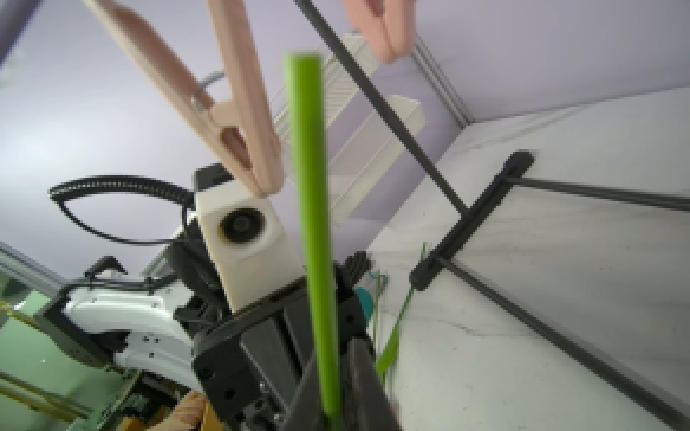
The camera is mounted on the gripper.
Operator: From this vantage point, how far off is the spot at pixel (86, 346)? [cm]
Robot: 32.4
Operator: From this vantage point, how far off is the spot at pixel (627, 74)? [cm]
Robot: 42.0
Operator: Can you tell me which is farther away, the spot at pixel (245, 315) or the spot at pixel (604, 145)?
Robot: spot at pixel (604, 145)
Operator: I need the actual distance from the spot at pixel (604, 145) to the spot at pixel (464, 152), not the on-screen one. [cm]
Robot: 28.9
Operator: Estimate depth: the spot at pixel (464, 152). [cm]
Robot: 66.5
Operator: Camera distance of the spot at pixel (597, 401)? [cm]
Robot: 24.3
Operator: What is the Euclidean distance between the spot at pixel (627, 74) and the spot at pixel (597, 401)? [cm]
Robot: 47.3
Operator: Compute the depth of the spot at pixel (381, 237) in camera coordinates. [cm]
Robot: 70.5
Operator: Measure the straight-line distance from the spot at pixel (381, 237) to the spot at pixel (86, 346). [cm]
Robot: 59.2
